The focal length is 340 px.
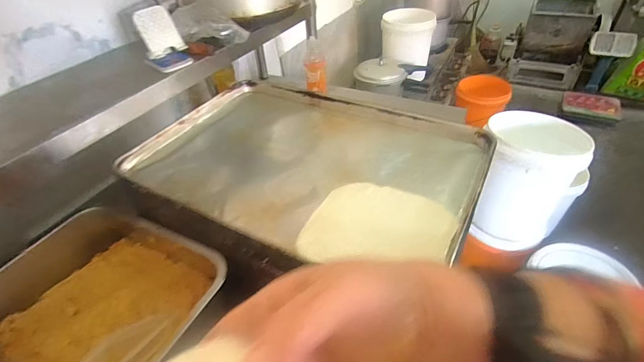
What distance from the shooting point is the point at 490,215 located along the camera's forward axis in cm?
118.3

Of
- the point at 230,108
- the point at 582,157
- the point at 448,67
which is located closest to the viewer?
the point at 230,108

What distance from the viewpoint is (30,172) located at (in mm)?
721

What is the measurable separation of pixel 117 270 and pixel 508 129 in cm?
111.0

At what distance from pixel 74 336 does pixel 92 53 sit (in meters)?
0.67

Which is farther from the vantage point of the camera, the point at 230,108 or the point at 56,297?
the point at 230,108

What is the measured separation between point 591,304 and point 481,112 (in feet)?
6.65

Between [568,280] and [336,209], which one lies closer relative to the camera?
[568,280]

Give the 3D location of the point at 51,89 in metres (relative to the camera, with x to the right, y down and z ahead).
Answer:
(-0.546, -0.185, 0.683)

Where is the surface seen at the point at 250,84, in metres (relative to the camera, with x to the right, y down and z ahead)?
(-0.180, -0.245, 0.857)

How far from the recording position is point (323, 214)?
1.655ft

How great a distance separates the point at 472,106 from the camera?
6.596 ft

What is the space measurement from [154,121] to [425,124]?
2.517 feet

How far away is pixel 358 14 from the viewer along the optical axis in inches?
81.73

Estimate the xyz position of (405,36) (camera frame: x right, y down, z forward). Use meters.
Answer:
(0.470, -0.814, 1.909)

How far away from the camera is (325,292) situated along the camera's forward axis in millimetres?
151

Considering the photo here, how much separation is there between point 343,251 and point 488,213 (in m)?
0.92

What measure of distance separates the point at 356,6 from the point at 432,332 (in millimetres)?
2164

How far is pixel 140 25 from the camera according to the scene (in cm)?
68.8

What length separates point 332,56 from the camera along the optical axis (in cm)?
196.0

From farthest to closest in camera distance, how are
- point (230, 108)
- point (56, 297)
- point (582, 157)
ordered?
point (582, 157) > point (230, 108) > point (56, 297)

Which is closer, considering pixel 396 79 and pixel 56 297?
pixel 56 297

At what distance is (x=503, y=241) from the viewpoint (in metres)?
1.19
